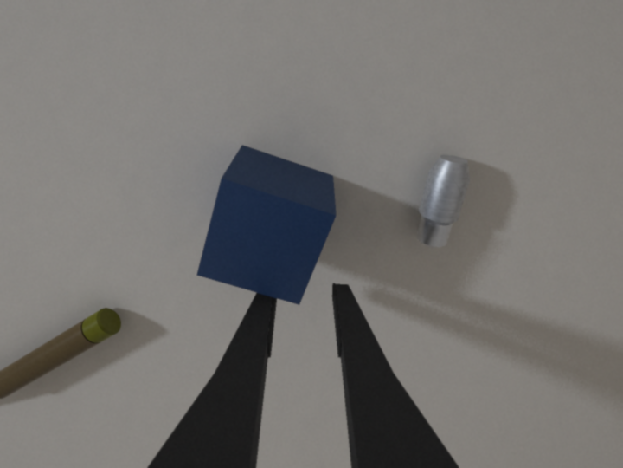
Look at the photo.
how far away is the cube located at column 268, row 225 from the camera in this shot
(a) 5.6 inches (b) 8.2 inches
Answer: (a) 5.6 inches
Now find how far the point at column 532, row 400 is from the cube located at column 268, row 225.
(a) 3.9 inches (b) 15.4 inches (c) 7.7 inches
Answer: (c) 7.7 inches
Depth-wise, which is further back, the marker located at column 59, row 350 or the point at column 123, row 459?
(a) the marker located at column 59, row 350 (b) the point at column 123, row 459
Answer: (b) the point at column 123, row 459
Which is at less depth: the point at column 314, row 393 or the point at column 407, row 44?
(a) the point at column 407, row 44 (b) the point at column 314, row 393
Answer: (a) the point at column 407, row 44
